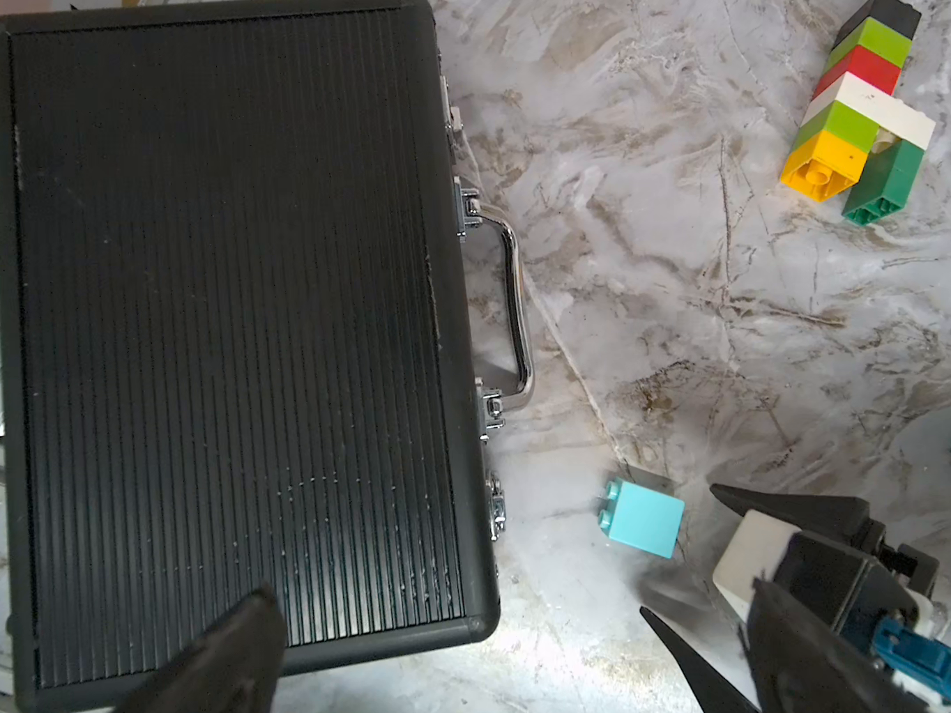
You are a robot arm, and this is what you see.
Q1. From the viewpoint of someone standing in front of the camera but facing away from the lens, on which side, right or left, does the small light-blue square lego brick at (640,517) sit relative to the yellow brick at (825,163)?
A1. left

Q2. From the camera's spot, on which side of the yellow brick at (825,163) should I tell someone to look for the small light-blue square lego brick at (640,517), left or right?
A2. left

